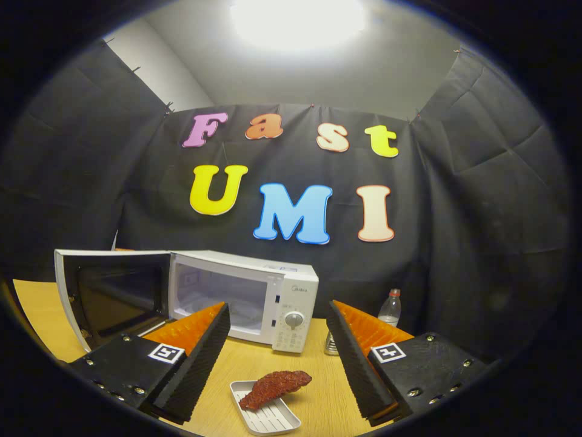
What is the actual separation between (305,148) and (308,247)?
0.575 meters

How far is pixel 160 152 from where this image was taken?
38.71 inches

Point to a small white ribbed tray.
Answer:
(267, 413)

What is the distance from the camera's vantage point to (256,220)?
872 mm

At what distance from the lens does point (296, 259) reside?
2.624 ft

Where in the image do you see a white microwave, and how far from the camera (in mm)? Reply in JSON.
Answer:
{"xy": [276, 303], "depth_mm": 379}

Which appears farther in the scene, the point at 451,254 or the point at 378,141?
the point at 378,141

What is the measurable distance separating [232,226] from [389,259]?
0.697 meters

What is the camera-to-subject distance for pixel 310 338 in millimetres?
464

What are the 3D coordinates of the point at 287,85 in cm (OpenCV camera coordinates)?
(-2.2, -176.8, 180.0)

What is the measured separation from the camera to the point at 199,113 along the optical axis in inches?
42.97

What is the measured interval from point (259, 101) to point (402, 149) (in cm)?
199.5

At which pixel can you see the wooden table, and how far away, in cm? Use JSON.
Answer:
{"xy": [245, 364], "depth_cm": 30.0}

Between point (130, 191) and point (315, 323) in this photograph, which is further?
point (130, 191)

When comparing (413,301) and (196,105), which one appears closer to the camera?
(413,301)

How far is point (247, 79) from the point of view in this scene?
1.734 meters

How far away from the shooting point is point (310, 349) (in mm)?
400

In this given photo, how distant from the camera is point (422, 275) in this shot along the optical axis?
65.3 cm

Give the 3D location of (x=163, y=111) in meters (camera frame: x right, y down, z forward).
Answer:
(-0.924, -0.928, 1.032)

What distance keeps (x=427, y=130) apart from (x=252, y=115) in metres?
1.068

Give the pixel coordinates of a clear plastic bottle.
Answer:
[390, 308]
